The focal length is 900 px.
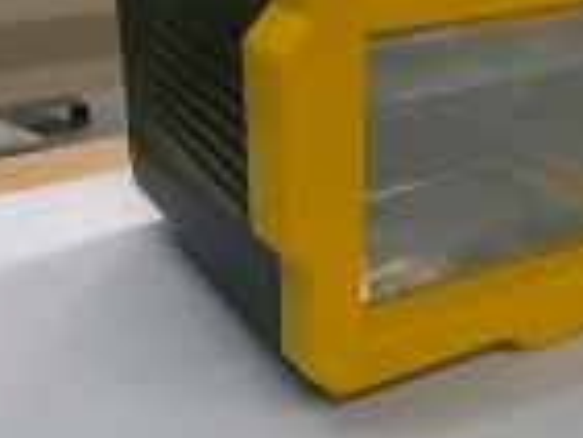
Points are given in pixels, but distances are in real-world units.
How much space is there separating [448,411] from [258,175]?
9.0 cm

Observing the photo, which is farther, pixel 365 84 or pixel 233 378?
pixel 233 378

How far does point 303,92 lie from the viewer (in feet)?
0.69

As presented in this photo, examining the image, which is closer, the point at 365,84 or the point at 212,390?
the point at 365,84

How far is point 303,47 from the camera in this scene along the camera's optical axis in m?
0.20

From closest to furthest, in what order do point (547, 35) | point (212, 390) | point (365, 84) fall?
point (365, 84)
point (547, 35)
point (212, 390)

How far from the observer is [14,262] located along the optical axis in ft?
1.12

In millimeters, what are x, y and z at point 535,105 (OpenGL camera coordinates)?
(74, 34, -269)

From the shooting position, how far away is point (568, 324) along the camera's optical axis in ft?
0.94

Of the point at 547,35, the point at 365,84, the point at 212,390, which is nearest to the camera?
the point at 365,84

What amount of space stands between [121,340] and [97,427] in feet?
0.14

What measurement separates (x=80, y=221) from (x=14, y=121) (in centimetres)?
117.9

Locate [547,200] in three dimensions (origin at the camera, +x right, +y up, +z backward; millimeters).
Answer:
(82, 6, -287)

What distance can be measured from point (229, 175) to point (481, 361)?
0.10 meters

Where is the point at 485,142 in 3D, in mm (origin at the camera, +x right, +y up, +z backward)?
(58, 23, -266)

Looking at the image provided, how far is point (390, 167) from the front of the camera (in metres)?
0.25

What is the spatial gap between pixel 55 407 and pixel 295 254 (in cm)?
9.0

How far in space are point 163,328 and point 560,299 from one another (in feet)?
0.42

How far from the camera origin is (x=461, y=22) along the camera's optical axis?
0.23 metres

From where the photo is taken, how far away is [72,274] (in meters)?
0.33

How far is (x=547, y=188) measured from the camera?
28.5cm

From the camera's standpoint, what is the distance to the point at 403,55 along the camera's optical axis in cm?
22.5

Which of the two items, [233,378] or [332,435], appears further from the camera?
[233,378]
